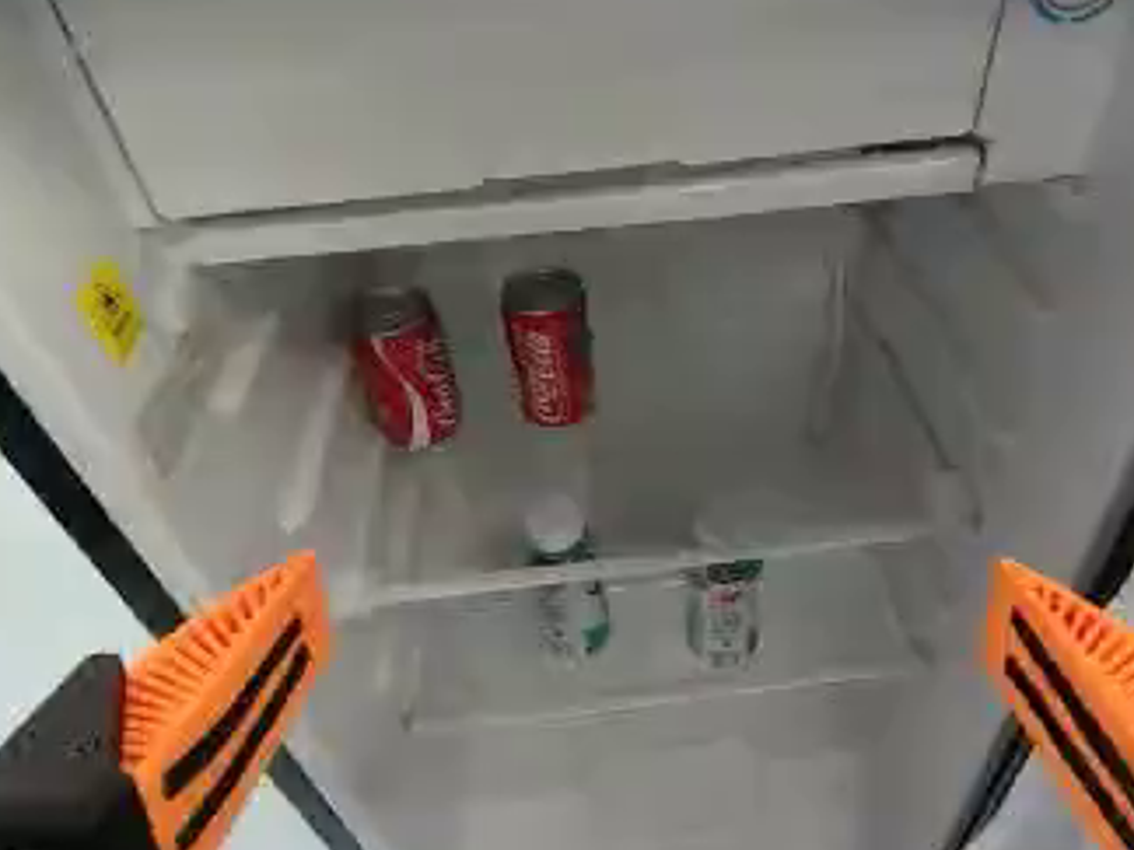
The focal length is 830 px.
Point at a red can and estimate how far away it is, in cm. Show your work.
Position in the image: (400, 351)
Endpoints: (385, 288), (425, 448)
Size in pixels = sqrt((425 - 385)^2 + (448 - 288)^2) = 165 px
Physical size: about 11.4 cm
Depth = focal length * physical size / size in pixels = 830 * 11.4 / 165 = 57.3 cm
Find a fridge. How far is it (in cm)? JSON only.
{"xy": [922, 33], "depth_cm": 31.5}
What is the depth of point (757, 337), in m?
0.729
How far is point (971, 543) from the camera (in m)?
0.530
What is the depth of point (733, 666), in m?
0.647
